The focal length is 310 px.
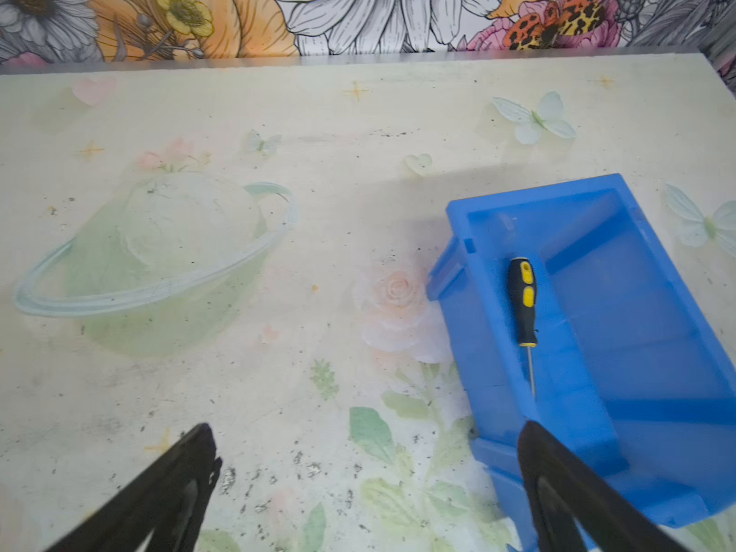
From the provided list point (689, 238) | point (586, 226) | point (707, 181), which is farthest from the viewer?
point (707, 181)

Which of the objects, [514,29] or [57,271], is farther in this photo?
[514,29]

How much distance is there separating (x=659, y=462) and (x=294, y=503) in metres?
0.30

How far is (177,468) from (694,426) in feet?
1.07

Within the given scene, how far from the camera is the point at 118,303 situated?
30.6 cm

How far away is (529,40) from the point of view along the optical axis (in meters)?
0.48

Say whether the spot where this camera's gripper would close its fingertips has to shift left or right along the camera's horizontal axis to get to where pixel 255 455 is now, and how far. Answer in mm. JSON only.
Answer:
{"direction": "left", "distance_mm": 96}

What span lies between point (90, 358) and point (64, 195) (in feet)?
0.60

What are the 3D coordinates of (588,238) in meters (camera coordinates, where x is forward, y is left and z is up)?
(0.285, -0.205, 0.033)

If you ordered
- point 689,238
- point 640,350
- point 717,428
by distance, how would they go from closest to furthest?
point 717,428 → point 640,350 → point 689,238

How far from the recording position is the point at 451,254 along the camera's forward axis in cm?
24.7

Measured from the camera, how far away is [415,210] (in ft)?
1.18

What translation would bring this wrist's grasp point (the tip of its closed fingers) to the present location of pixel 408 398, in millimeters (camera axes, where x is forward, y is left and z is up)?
(195, -38, -58)

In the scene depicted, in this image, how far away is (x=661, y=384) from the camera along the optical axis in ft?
0.80

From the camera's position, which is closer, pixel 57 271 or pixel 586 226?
pixel 586 226

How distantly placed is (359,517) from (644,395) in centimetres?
25.6

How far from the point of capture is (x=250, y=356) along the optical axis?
295 millimetres

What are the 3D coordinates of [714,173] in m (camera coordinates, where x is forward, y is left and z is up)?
(0.408, -0.467, 0.129)

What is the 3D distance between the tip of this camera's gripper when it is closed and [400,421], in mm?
205

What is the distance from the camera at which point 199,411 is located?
0.910 ft

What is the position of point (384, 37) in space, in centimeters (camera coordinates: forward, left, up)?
(45.4, -2.4, 33.3)

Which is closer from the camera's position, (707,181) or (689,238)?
(689,238)

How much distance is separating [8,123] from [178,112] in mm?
194

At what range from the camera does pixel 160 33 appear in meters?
0.41

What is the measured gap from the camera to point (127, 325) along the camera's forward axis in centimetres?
29.9

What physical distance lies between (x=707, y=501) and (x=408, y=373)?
225 millimetres

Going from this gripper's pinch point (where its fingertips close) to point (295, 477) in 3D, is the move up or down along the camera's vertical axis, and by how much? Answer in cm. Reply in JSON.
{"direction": "down", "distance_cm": 11.0}
